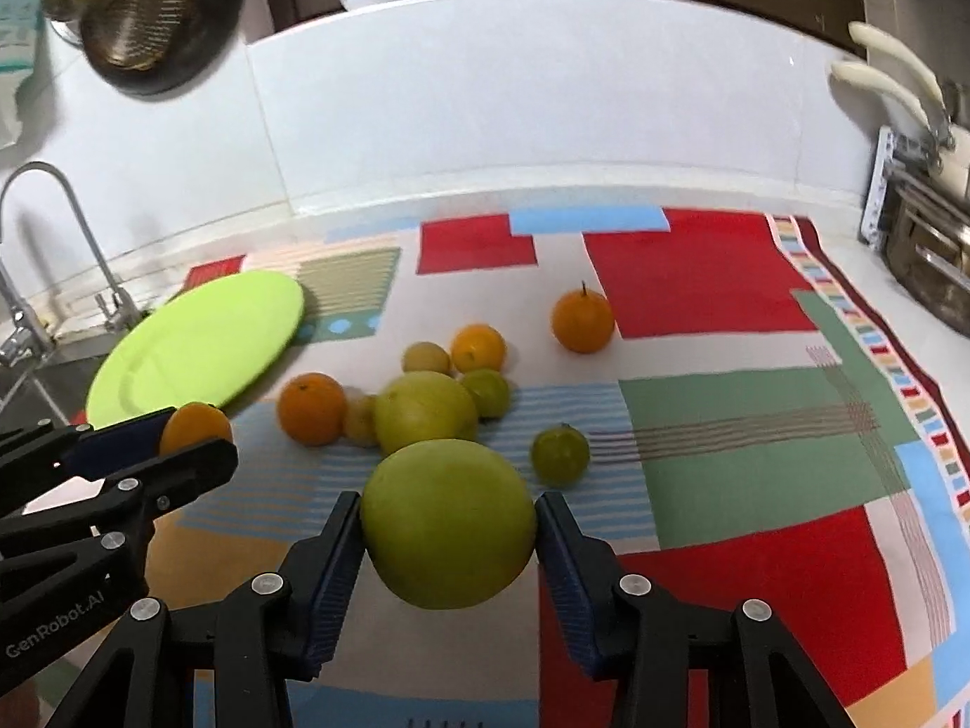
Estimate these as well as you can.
### Should a centred tool travel towards or away from the right side of the frame to grab the green plate near (204,346)?
Away from

### If this image were projected onto a see-through screen, is the green plate near (204,346) on the right or left for viewers on the projector's side?
Left

